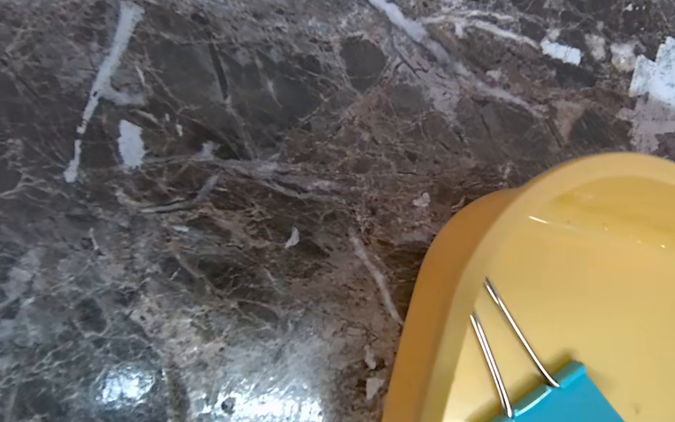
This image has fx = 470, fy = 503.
Operator: Check whether the distance from the camera to point x=467, y=311 exceeds 0.2 meters.
Robot: No
Operator: For this image, determine the depth of point x=166, y=362. Give it in metres. Tell me briefly.
Robot: Roughly 0.163 meters from the viewpoint.
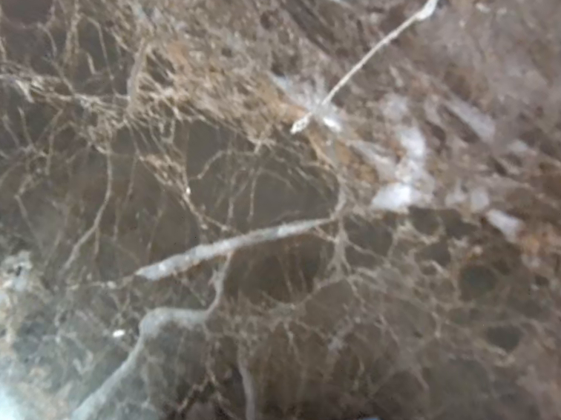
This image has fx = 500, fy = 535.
Operator: Check whether the distance from the camera to point x=447, y=267 exceeds 0.09 meters.
Robot: Yes
Operator: For this image, determine the depth of point x=169, y=26. Give it in metres. Tell me briefly.
Robot: Roughly 0.119 meters from the viewpoint.
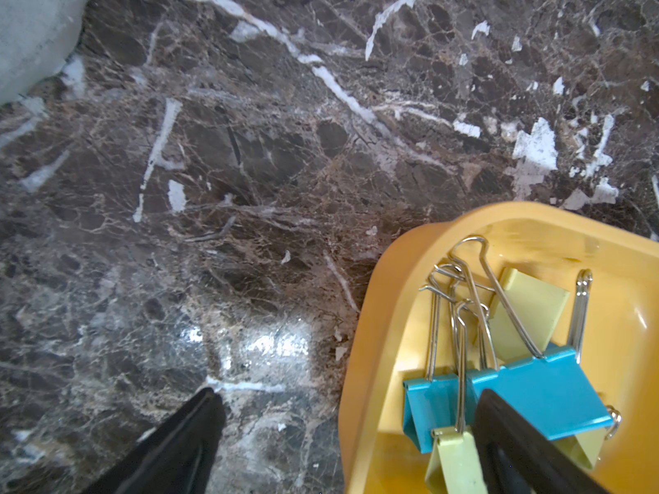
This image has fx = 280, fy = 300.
Operator: Check whether the distance from the camera to point x=609, y=178 exceeds 0.1 meters.
Robot: Yes
Operator: For this image, determine the depth of point x=183, y=307. Give it in metres. Tell me briefly.
Robot: Roughly 0.142 meters from the viewpoint.
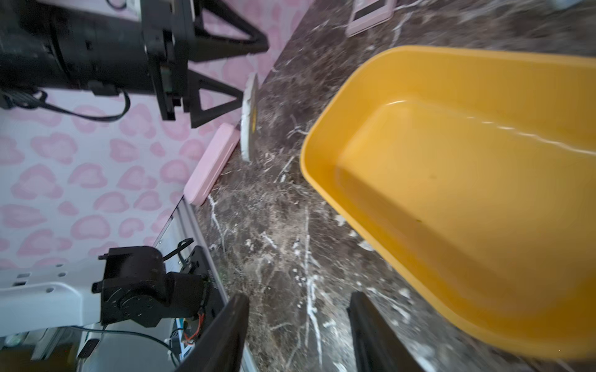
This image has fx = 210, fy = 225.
Operator: Check whether the distance from the camera to point x=350, y=130 exceeds 0.4 meters.
Robot: No
Operator: For this image, determine the depth of point x=142, y=74. Give it in metres. Tell me briefly.
Robot: Roughly 0.170 meters from the viewpoint.
